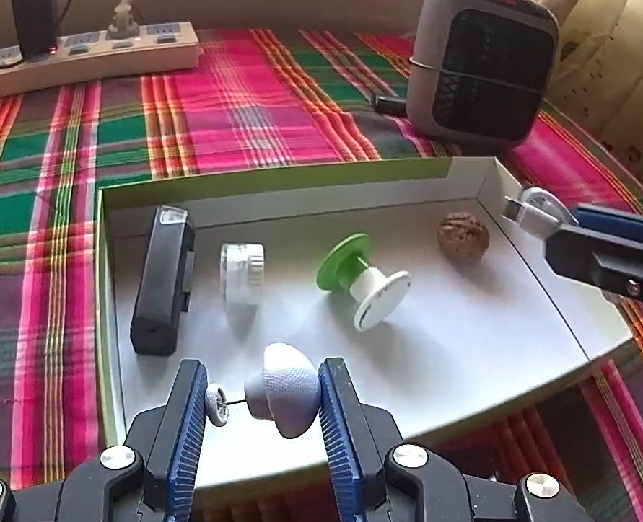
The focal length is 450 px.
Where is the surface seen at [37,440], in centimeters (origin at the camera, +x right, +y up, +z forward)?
(-11.1, -7.3, 14.0)

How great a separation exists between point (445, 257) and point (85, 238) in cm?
20.0

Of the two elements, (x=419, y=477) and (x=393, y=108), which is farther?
(x=393, y=108)

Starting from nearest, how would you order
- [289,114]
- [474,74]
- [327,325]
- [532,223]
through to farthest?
[532,223], [327,325], [474,74], [289,114]

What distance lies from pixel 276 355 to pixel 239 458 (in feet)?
0.226

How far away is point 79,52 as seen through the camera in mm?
324

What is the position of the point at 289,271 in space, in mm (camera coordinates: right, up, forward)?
(-16, -5, 222)

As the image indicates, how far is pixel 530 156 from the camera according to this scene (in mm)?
370

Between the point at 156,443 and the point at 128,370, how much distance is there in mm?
104

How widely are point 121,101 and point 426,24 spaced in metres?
0.245

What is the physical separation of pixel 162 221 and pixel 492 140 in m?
0.272

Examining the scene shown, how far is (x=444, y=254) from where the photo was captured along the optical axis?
252 millimetres

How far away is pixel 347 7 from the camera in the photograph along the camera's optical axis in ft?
1.742

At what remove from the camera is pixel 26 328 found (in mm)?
172

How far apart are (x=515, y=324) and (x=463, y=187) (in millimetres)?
101

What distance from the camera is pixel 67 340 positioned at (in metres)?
0.173

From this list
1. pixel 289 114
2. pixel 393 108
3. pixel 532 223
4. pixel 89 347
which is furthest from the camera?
pixel 393 108

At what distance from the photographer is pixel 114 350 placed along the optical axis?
0.162 m

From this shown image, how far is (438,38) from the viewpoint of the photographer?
0.285 metres

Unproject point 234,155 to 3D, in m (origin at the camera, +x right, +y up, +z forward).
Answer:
(-0.056, 0.070, 0.283)

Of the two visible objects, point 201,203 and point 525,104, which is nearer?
point 201,203

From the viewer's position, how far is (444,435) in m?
0.153

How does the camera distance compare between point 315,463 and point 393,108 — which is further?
point 393,108
